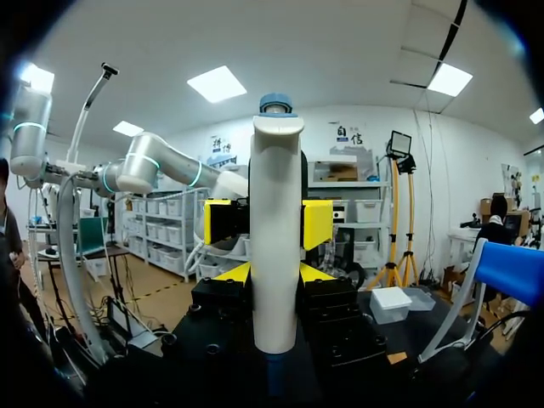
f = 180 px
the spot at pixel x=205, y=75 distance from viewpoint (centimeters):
161.7
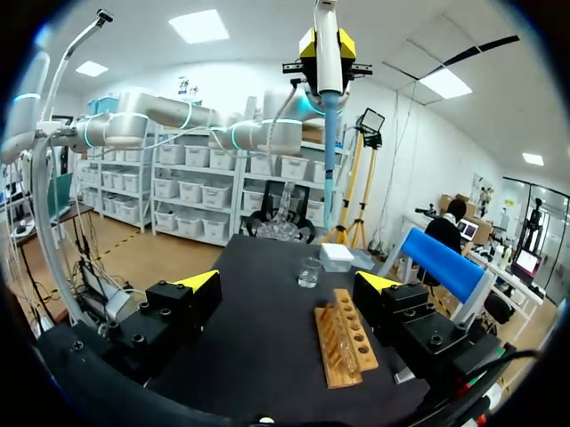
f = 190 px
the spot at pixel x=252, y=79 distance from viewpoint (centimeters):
213.6
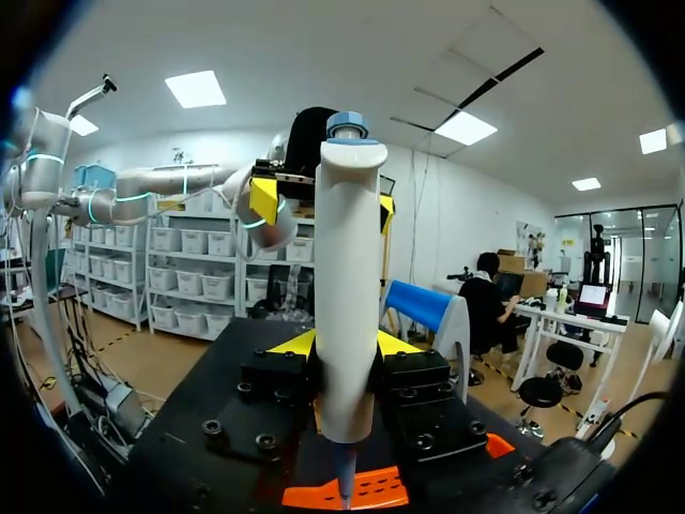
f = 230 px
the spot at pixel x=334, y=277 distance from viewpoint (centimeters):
8.2
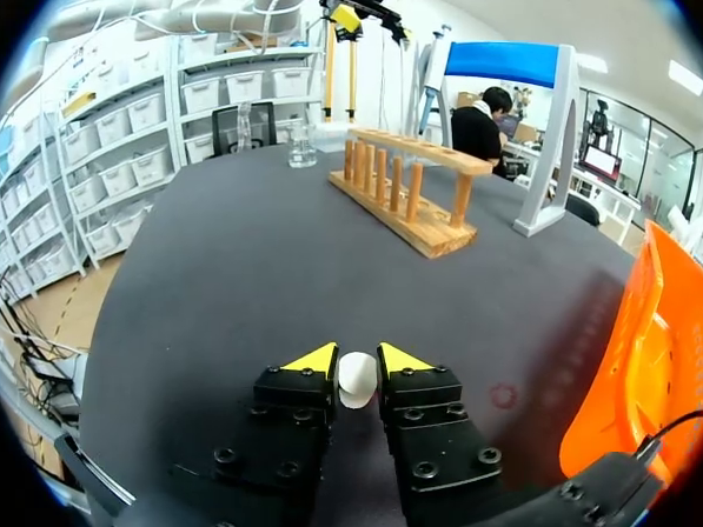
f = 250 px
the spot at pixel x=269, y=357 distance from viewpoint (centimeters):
13.8
